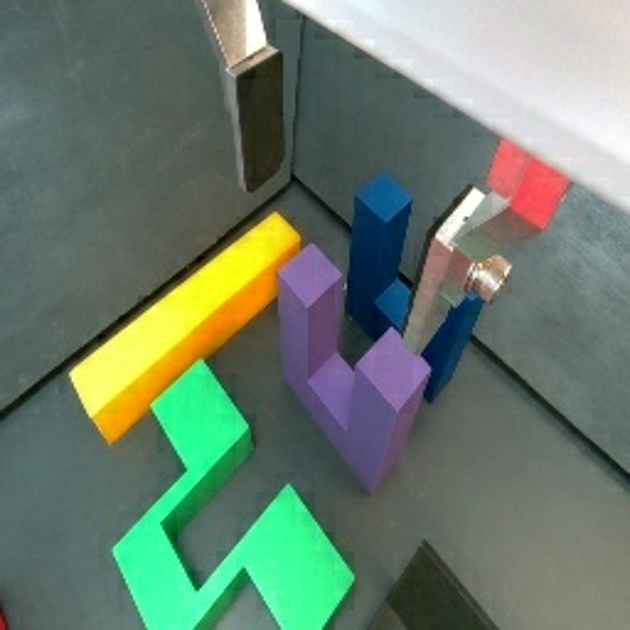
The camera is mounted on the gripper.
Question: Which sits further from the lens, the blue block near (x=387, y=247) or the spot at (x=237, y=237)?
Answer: spot at (x=237, y=237)

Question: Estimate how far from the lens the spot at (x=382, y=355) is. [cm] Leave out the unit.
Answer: 21.6

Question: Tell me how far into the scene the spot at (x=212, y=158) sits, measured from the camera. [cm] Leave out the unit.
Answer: 38.3

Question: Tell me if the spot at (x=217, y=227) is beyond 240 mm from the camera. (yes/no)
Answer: Yes

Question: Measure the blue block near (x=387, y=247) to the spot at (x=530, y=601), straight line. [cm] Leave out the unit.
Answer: 20.1

